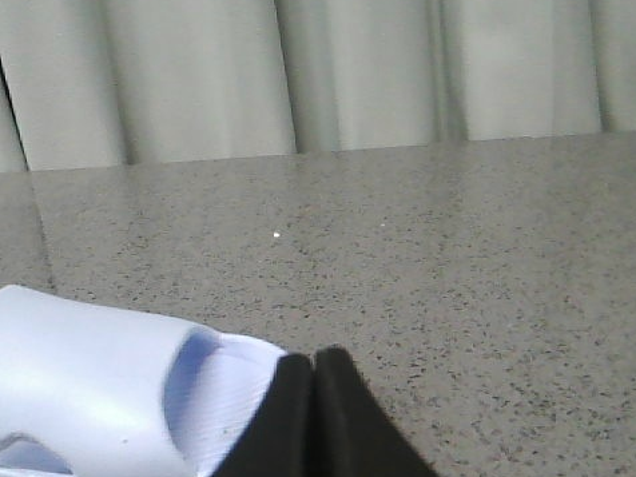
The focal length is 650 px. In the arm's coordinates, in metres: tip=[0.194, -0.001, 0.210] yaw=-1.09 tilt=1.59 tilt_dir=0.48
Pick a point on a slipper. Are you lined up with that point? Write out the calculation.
Slipper: pixel (59, 422)
Spot straight below the gripper: below the image
Gap right in the image: about -0.086 m
Gap up in the image: about 0.074 m
Image right, in the arm's axes = (cos(yaw), sin(yaw)) = (cos(-1.09), sin(-1.09)) = (0.462, -0.887)
Image up, in the arm's axes = (-sin(yaw), cos(yaw)) = (0.887, 0.462)
Move = gap right * image right + gap up * image up = -0.086 * (0.462, -0.887) + 0.074 * (0.887, 0.462) = (0.026, 0.110) m
Target = tip + move = (0.194, -0.001) + (0.026, 0.110) = (0.220, 0.109) m
Distance to move = sqrt(0.026^2 + 0.110^2) = 0.113 m
Lined up (within 0.02 m)? 0.113 >= 0.02, so no
